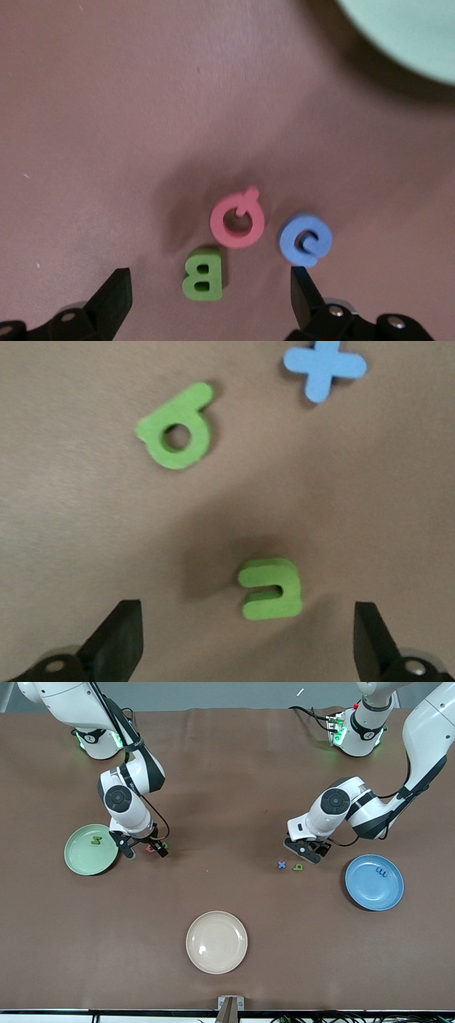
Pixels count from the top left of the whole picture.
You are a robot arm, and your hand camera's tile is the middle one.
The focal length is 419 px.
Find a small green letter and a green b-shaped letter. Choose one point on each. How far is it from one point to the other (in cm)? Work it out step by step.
Small green letter: at (292, 588), depth ≈ 16.6 cm
Green b-shaped letter: at (176, 428), depth ≈ 16.1 cm
Gap across the image ≈ 7.8 cm
Depth gap = 16.6 − 16.1 = 0.5 cm
Distance = √(gap across the image² + depth gap²) = √(7.8² + 0.5²) = 7.8 cm
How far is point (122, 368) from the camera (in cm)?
15.7
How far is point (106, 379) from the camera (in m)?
0.158
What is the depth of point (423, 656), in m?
0.181
